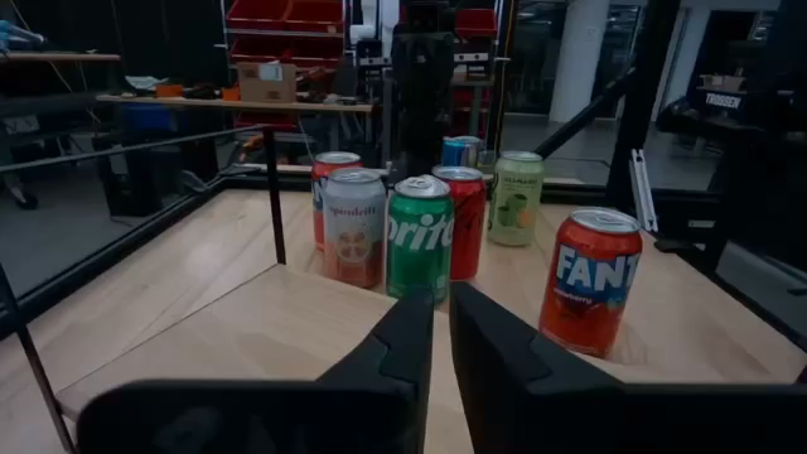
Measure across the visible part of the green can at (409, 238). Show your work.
Real size: about 6.2 cm
Edge pixels: (387, 238), (451, 239)
Apparent size = sqrt((451 - 387)^2 + (239 - 238)^2) = 64 px
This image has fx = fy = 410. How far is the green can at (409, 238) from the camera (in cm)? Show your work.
Depth = focal length * real size / apparent size = 410 * 6.2 / 64 = 39.7 cm
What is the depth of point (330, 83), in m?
3.323
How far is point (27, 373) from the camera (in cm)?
31.8
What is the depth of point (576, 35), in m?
4.952
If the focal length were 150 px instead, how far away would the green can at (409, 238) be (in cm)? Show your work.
Depth = focal length * real size / apparent size = 150 * 6.2 / 64 = 14.5 cm
